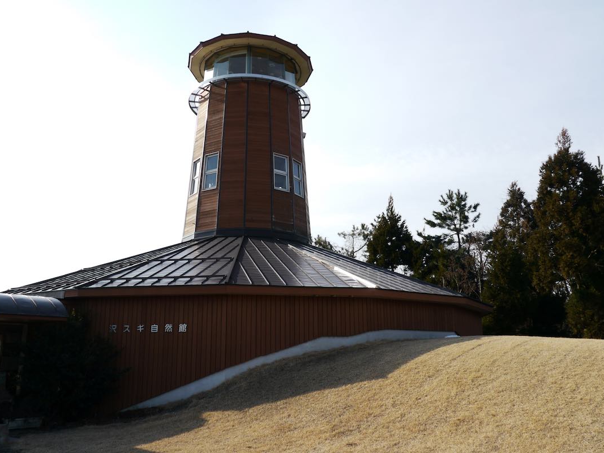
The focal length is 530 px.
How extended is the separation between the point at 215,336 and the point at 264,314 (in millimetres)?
1092

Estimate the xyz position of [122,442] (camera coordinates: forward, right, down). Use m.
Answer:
(8.11, -2.73, 3.28)

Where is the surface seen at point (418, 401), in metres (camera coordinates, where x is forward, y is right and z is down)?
(7.68, 1.70, 2.55)

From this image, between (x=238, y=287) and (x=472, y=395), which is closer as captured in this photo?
(x=472, y=395)

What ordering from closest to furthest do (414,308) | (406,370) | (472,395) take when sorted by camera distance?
(472,395) < (406,370) < (414,308)

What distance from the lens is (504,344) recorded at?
9.38 meters

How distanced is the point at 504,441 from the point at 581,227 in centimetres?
1591

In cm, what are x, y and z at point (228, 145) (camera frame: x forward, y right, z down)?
(1748, -242, -266)

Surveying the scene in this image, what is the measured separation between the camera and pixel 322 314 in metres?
11.6

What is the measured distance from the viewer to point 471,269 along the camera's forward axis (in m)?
31.6

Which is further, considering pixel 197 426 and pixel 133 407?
pixel 133 407

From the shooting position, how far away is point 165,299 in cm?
1132

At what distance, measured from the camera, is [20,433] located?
9.42 m

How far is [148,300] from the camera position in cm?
1138

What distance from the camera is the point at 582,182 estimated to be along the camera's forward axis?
806 inches

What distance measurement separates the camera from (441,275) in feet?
95.1

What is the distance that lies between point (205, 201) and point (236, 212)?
1273 millimetres

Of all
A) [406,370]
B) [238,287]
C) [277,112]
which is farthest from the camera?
[277,112]

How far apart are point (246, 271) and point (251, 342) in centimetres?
168

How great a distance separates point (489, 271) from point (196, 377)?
17.4 meters

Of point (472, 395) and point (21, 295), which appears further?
point (21, 295)

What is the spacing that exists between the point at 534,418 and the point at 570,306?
14.4 metres

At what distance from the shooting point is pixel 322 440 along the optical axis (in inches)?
278
